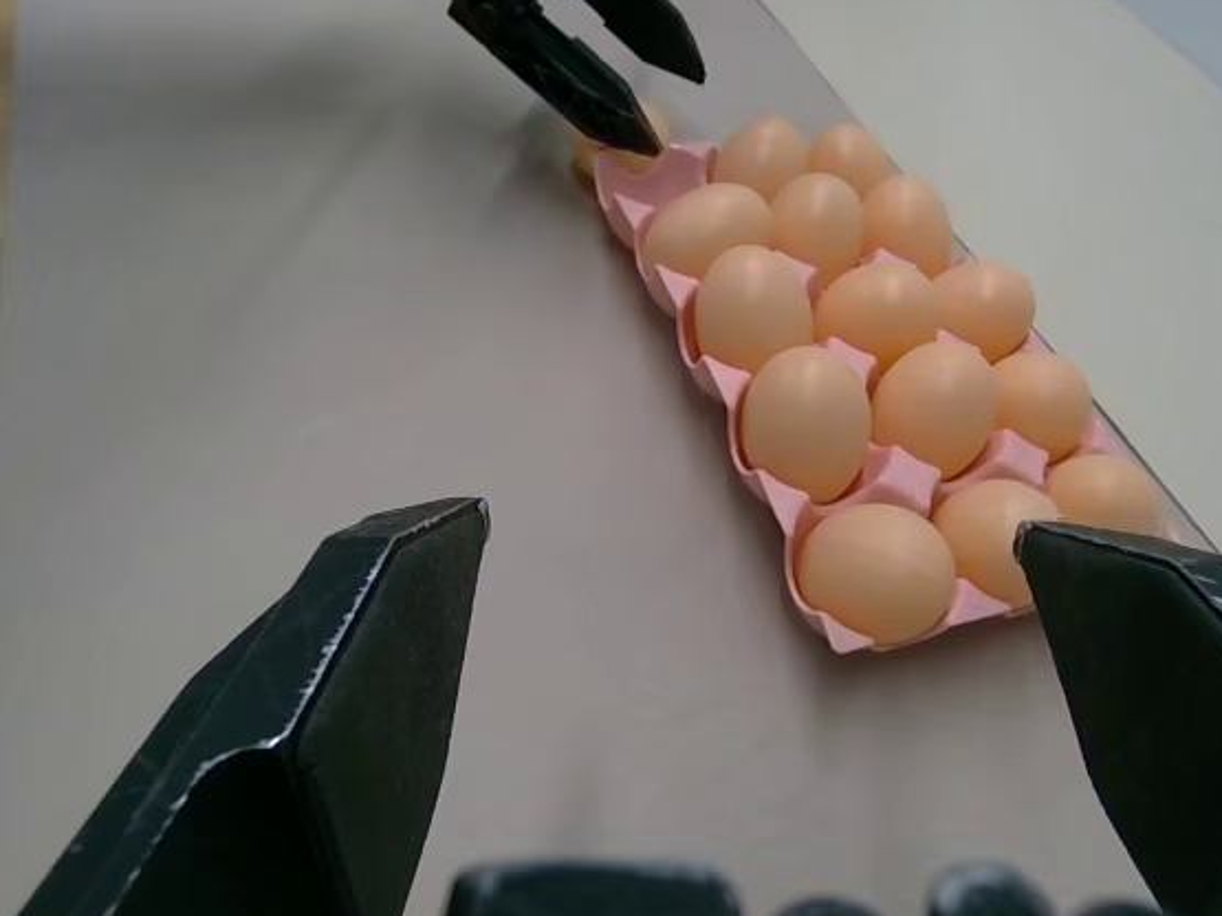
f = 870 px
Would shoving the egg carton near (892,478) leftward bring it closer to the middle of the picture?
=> yes
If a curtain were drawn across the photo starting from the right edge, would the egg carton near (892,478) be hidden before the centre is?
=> yes
